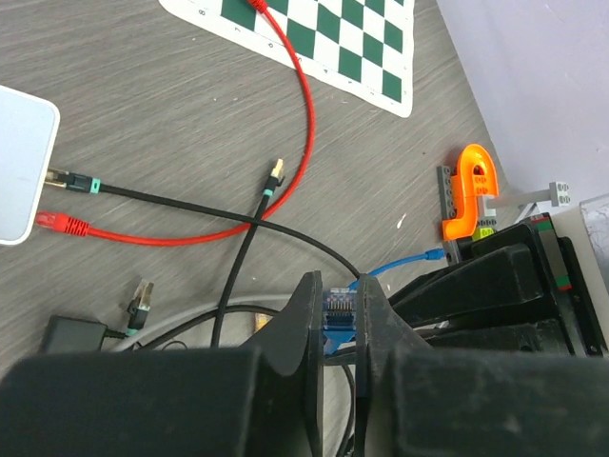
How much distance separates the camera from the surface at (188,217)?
37.8 cm.

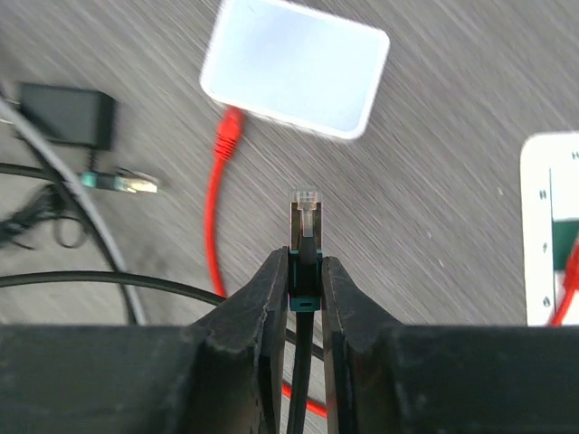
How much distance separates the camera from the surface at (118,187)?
24.7 cm.

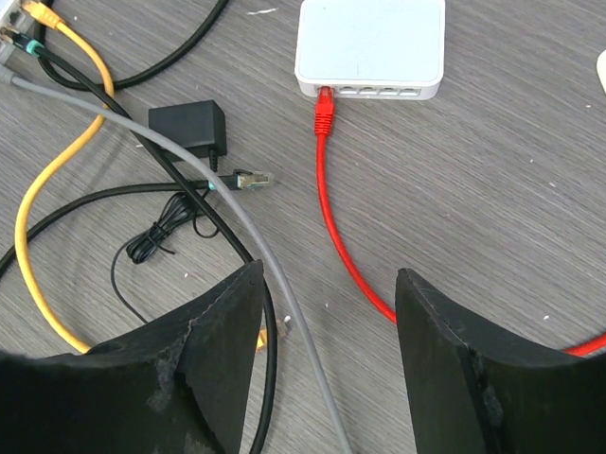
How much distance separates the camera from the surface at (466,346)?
7.3 cm.

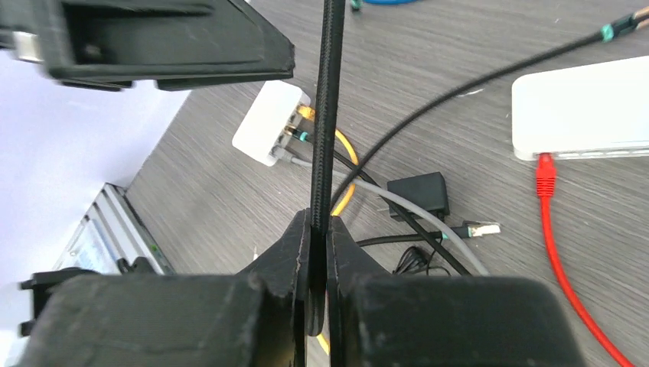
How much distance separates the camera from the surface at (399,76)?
36.5 cm.

